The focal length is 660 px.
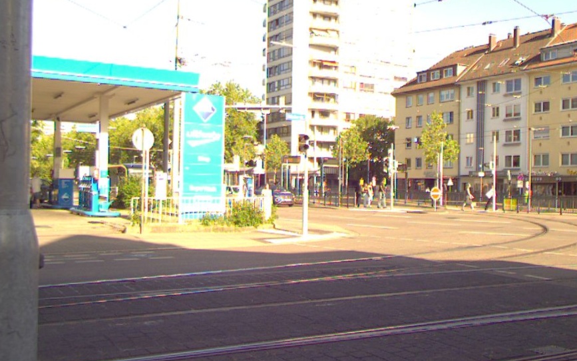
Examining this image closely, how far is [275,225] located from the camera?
66.1 feet

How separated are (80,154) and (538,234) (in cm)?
1856

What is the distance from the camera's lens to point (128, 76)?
23005mm

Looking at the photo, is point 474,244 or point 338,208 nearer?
point 474,244

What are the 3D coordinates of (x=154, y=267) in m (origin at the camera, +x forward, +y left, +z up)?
(10.23, 2.09, -1.31)

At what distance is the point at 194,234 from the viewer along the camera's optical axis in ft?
55.9

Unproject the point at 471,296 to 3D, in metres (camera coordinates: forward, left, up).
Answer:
(7.83, -2.18, -1.33)

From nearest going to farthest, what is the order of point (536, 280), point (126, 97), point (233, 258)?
1. point (536, 280)
2. point (233, 258)
3. point (126, 97)

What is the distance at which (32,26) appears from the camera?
1.71 meters

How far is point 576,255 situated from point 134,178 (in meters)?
26.4

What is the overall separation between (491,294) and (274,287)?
268cm

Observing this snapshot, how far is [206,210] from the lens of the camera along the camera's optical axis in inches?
749

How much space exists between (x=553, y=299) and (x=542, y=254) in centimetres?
512

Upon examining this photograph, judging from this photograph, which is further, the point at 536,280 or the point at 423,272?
the point at 423,272

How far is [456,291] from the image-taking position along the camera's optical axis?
810cm

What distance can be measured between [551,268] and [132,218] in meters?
11.2

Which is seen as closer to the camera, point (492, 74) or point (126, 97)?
point (126, 97)

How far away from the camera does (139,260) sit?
1130 cm

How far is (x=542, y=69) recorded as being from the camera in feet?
232

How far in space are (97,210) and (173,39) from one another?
35.4 ft

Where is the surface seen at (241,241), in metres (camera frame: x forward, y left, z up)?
(16.17, 1.17, -1.44)

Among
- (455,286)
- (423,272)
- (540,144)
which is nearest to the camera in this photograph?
(455,286)

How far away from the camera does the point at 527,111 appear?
2844 inches
